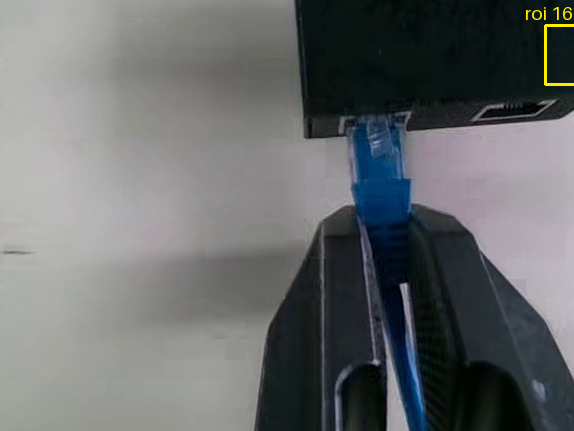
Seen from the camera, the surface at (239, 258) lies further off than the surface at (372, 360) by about 2.1 inches.
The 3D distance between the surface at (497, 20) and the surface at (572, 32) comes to 0.5 inches.
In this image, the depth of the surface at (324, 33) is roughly 3.2 inches.
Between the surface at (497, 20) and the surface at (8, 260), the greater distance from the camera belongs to the surface at (8, 260).
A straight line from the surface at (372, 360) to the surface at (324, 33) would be 2.1 inches long.
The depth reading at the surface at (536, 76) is 3.1 inches.
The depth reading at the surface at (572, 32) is 3.1 inches.
